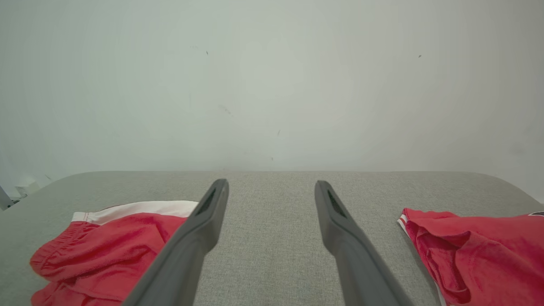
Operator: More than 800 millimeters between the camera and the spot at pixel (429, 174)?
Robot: No
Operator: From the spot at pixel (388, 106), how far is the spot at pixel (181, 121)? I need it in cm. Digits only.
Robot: 62.5
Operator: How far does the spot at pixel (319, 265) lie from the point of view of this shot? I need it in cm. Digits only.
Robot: 24.7
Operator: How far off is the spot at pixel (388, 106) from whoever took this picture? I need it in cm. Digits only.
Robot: 60.8
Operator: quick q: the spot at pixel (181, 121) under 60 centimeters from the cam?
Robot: No
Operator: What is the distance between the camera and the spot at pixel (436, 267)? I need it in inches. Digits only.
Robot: 8.5
